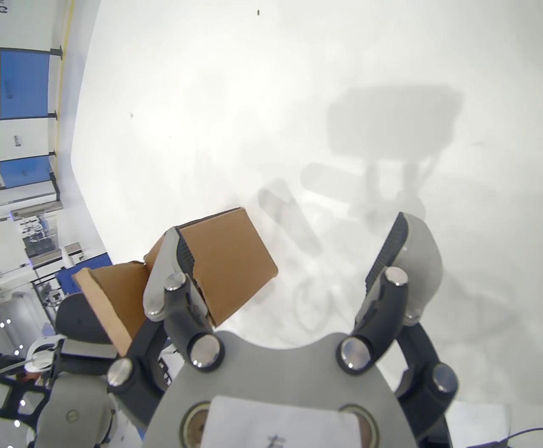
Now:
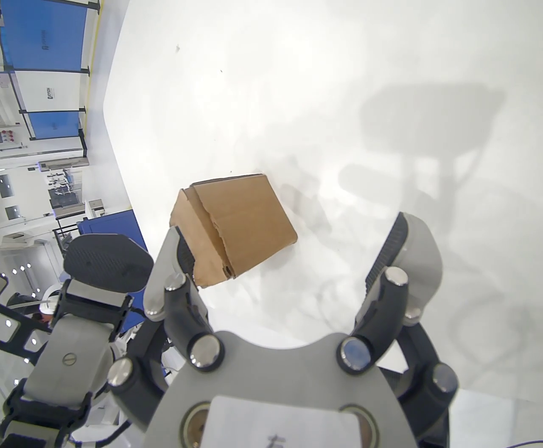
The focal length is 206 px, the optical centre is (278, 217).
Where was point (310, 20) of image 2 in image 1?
[228, 99]
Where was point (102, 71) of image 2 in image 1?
[69, 114]
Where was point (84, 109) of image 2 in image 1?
[54, 153]
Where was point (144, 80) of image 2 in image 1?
[105, 137]
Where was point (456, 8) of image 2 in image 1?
[327, 90]
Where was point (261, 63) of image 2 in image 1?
[199, 130]
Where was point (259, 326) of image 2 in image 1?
hidden
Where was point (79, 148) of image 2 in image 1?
[52, 192]
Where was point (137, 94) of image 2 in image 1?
[100, 150]
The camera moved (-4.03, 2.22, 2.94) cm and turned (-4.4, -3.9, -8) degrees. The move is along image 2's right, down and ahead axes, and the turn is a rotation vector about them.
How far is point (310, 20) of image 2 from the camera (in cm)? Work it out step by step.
Same point in image 1: (228, 99)
Lens distortion: too large to triangulate
Depth by eye: about 14.6 cm
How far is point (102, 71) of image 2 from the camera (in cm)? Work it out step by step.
Same point in image 1: (69, 114)
Lens distortion: too large to triangulate
Depth by eye: about 282.8 cm
